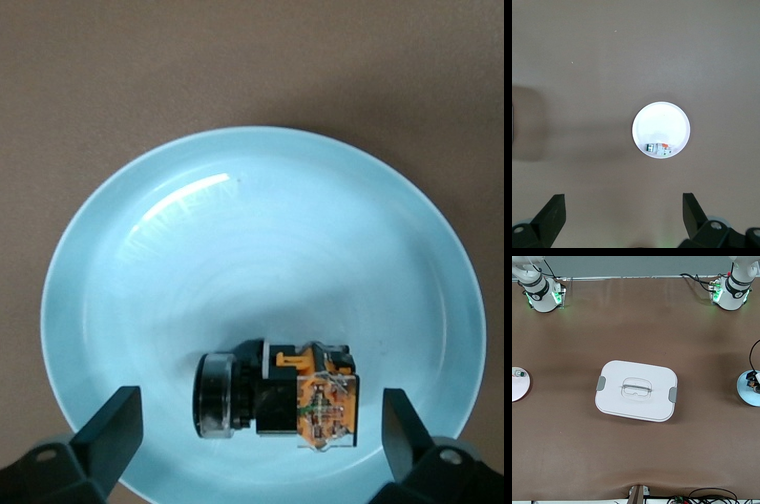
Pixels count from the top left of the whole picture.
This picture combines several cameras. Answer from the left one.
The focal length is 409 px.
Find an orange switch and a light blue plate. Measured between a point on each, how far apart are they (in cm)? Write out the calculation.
Orange switch: pixel (295, 404), depth ≈ 16.1 cm
Light blue plate: pixel (264, 242), depth ≈ 17.5 cm
Difference in the image plane ≈ 6.6 cm
Depth difference = 17.5 - 16.1 = 1.4 cm
Straight-line distance = √(difference in the image plane² + depth difference²) = √(6.6² + 1.4²) = 6.7 cm
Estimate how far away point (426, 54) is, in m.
0.156
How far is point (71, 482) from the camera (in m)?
0.093
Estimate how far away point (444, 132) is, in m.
0.163
